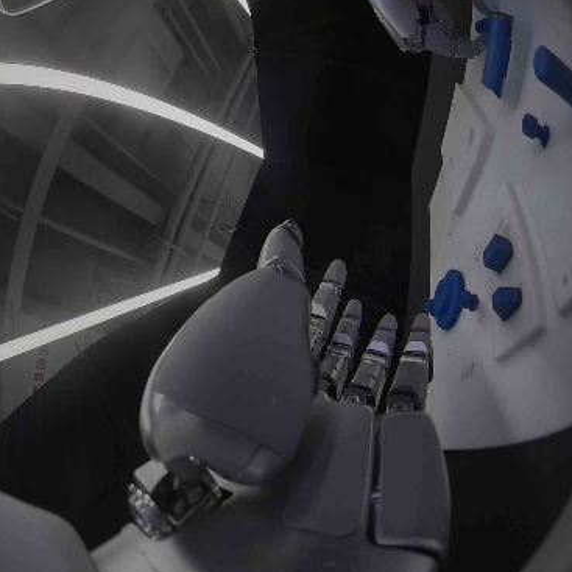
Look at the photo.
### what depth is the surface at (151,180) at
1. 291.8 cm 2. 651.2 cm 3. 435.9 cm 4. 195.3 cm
4. 195.3 cm

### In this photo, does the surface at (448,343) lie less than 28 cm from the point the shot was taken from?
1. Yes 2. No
1. Yes

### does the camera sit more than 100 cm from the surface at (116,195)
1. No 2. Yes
2. Yes

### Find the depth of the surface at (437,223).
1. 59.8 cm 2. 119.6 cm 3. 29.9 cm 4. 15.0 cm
3. 29.9 cm

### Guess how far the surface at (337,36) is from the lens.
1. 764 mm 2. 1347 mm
1. 764 mm

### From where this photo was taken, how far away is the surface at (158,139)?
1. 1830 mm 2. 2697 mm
1. 1830 mm

